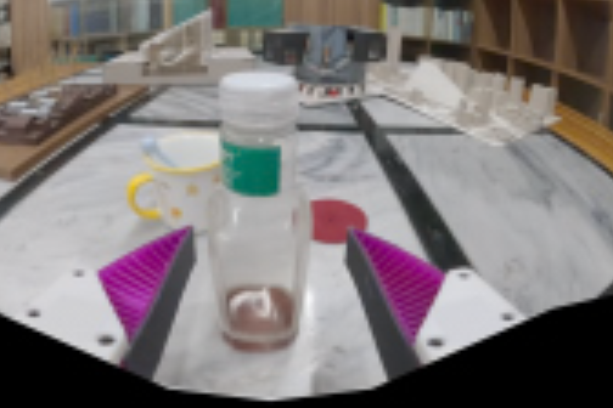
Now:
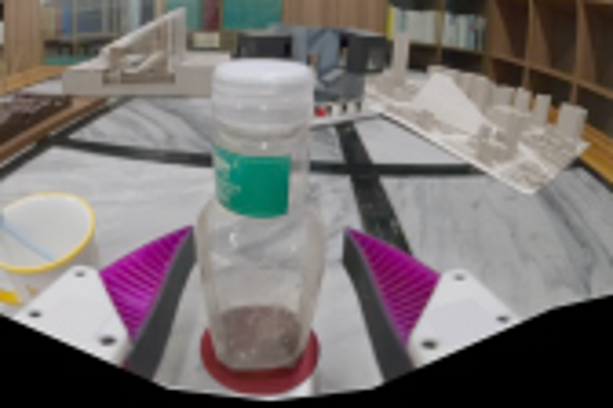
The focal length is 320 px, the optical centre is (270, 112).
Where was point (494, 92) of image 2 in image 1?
[475, 77]
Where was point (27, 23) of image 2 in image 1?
[34, 24]
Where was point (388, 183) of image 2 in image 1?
[391, 138]
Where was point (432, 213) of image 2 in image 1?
[423, 153]
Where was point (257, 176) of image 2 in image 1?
moved
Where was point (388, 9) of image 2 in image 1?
[381, 5]
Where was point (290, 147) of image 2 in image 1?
moved
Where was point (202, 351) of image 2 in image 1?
hidden
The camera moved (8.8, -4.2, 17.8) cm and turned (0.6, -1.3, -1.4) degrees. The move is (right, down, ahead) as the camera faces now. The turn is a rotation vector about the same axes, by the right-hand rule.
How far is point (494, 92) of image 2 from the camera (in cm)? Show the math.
Same point in image 1: (475, 77)
Lens distortion: too large to triangulate
Depth ≈ 83.5 cm
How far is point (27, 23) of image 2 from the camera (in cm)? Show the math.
Same point in image 1: (34, 24)
Lens distortion: too large to triangulate
Depth ≈ 239.2 cm
